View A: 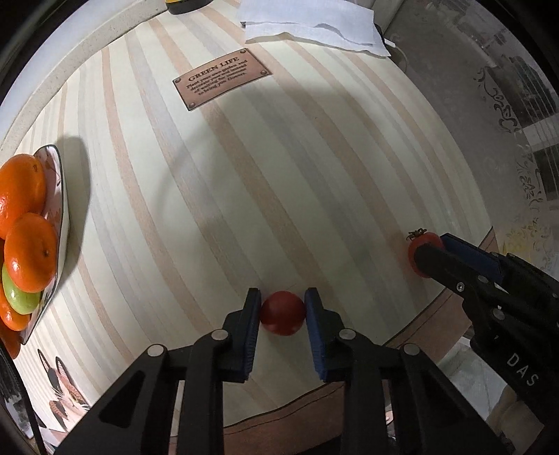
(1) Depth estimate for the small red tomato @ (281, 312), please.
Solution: 4.3 inches
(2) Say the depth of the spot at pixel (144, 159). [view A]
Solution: 5.0 inches
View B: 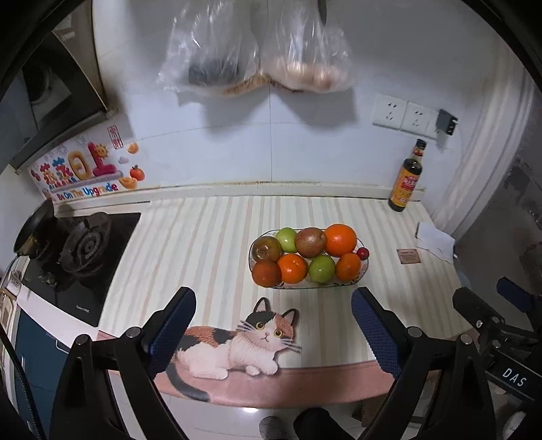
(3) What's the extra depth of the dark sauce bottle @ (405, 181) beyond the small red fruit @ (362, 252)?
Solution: 2.7 inches
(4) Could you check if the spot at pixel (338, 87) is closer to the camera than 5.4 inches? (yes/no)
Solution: no
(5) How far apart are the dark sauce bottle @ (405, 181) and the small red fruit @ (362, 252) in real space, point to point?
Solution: 10.8 inches
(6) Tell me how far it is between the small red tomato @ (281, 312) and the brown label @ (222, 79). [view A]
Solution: 6.9 inches
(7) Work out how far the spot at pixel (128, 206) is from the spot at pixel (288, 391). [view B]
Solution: 29.2 inches
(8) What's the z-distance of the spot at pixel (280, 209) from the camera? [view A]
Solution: 5.2 inches
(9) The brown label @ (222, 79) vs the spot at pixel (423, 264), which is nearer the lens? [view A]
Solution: the spot at pixel (423, 264)
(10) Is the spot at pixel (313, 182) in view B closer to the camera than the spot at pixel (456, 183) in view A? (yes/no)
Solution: no
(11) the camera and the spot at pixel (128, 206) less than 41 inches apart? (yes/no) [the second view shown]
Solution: yes
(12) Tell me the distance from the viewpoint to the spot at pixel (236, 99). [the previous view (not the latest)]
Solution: 5.2 inches
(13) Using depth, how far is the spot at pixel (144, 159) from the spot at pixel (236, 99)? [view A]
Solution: 3.2 inches
